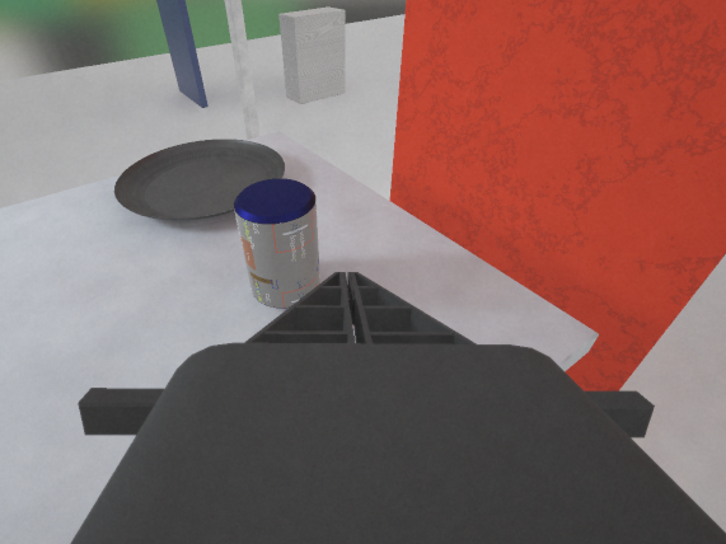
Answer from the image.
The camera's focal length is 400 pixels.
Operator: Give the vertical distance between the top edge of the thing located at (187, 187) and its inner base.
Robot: about 0.8 inches
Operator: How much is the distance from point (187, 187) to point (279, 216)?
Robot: about 12.3 inches
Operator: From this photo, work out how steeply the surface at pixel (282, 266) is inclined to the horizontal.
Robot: about 90 degrees
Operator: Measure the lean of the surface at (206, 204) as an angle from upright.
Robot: about 90 degrees
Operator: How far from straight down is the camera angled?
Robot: about 49 degrees
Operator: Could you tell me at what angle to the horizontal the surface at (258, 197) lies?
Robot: about 0 degrees
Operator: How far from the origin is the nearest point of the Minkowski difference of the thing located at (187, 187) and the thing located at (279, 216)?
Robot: about 3.9 inches
